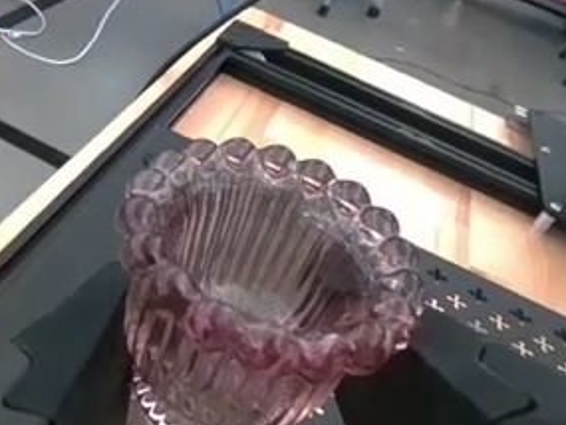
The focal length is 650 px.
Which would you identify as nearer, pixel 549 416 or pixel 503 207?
pixel 549 416

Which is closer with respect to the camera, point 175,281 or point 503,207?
point 175,281

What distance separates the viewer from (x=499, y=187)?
0.61 meters

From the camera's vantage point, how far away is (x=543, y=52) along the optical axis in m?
4.12

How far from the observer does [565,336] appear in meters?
0.25

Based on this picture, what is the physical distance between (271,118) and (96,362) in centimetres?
51.1

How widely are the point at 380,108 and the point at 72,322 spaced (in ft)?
1.95

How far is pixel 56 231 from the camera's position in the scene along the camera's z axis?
356 mm

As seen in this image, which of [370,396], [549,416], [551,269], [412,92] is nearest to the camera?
[549,416]

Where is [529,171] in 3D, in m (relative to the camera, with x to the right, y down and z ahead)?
(0.227, -0.039, 0.650)

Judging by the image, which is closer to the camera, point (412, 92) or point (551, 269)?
point (551, 269)

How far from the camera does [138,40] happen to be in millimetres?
2413

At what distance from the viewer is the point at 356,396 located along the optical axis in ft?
0.30

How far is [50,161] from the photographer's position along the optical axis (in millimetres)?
1713

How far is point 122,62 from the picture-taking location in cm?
225.5

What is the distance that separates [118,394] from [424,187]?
20.33 inches

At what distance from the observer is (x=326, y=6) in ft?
11.02

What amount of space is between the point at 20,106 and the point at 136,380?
76.47 inches

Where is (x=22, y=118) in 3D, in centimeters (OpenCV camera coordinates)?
(-77.4, -28.0, 180.8)

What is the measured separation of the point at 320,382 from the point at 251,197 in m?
0.03

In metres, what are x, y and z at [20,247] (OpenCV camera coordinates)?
(-0.147, 0.020, 0.342)

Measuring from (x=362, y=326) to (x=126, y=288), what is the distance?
33 millimetres

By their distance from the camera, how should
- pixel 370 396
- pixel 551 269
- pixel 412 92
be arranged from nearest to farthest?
pixel 370 396 < pixel 551 269 < pixel 412 92
